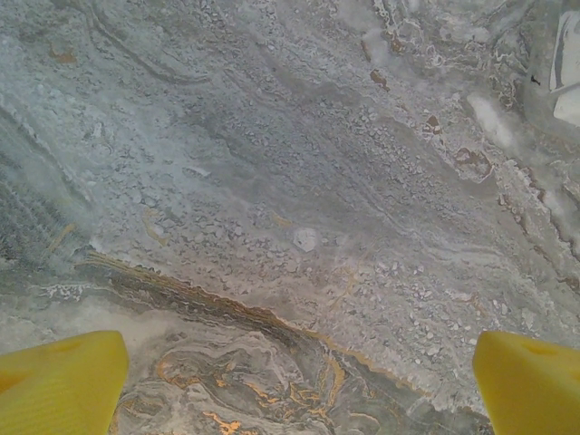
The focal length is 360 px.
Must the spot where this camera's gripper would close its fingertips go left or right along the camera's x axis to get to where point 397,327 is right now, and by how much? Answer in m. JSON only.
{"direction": "right", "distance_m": 0.047}

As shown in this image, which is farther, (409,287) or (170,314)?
(409,287)

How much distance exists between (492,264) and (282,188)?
11.3 cm

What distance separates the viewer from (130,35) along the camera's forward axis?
0.142 meters

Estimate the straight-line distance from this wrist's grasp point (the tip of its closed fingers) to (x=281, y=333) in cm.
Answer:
6.2

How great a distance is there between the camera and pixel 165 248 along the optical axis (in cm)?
14.3

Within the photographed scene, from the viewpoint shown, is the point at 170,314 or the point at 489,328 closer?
the point at 170,314

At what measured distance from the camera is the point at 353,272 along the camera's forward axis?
0.161 metres

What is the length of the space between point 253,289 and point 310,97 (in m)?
0.088

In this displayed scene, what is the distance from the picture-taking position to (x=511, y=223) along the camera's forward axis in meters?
0.181

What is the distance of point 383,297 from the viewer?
0.537ft

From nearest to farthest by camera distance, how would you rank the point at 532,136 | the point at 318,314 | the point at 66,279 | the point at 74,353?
the point at 74,353, the point at 66,279, the point at 318,314, the point at 532,136

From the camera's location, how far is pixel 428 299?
0.554ft

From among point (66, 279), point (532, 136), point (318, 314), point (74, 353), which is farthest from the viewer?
point (532, 136)

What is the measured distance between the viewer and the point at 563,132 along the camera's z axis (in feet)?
0.623

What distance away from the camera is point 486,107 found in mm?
179

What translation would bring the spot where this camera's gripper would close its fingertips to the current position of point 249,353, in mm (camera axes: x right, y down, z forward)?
(-20, 22, 56)

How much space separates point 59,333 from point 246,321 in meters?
0.071

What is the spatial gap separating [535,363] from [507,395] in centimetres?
1.4

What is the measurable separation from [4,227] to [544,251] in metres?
0.245

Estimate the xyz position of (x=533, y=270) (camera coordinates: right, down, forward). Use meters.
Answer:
(0.124, 0.027, 0.183)

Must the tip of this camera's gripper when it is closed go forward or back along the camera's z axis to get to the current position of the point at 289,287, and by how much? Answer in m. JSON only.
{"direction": "forward", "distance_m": 0.061}

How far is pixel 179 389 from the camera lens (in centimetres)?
14.2

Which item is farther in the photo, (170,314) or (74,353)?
(170,314)

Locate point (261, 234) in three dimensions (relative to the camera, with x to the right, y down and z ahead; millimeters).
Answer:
(-14, 7, 152)

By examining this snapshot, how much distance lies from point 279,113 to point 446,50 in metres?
0.092

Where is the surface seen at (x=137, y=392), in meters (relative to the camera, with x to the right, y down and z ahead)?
(-0.062, 0.069, 0.139)
